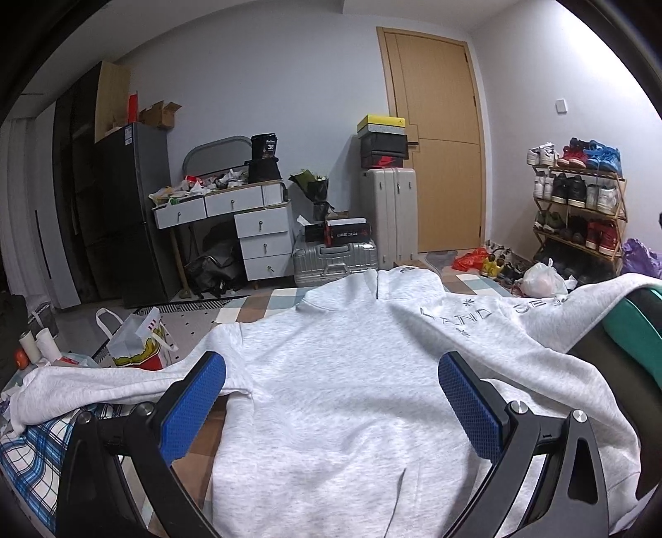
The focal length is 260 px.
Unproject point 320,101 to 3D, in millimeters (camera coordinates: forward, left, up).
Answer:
(1546, 83, 1345)

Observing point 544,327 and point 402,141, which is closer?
point 544,327

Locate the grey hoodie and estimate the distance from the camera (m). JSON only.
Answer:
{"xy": [344, 397], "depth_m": 0.282}

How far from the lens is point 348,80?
1485 mm

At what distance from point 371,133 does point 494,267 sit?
1.163m

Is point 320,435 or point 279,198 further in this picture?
point 279,198

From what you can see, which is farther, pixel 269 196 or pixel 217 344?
pixel 269 196

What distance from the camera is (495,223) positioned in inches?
74.49

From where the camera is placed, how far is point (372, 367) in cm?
35.9

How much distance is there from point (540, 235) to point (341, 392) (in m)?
1.707

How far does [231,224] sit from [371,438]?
1764 millimetres

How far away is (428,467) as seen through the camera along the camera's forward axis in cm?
19.2

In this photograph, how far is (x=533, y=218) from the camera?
139.5cm

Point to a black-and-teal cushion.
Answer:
(621,331)

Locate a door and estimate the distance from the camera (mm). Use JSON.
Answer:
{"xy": [439, 140], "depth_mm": 1705}

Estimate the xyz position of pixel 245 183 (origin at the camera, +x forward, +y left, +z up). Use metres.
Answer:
(1.434, 0.532, 0.611)

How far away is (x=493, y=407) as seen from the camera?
63 millimetres

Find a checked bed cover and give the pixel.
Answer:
(29, 451)

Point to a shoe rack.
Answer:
(579, 207)

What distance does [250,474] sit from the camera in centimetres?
14.7

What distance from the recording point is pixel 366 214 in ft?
5.513

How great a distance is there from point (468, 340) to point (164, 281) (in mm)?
1853
